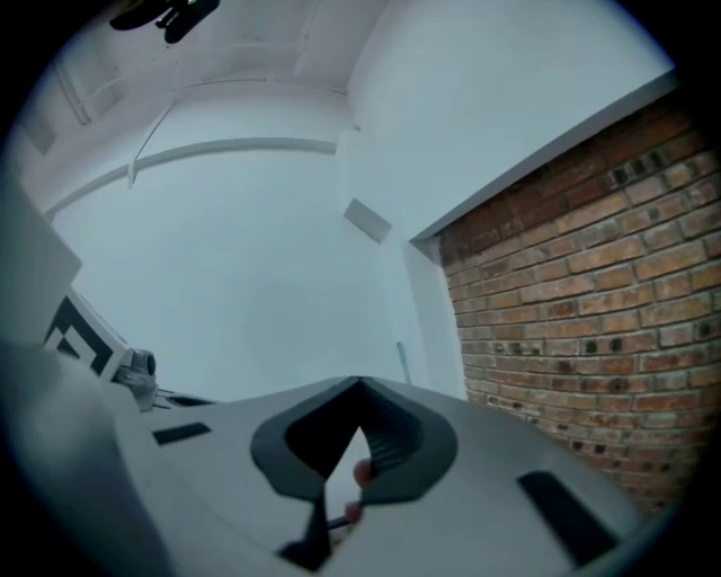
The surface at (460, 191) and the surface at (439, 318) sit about 49.4 centimeters from each other.
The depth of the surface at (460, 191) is 44.5 centimeters.
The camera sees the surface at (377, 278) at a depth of 78.8 centimeters.
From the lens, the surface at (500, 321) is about 49.8 centimeters away.
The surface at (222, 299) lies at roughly 53.3 centimeters from the camera.
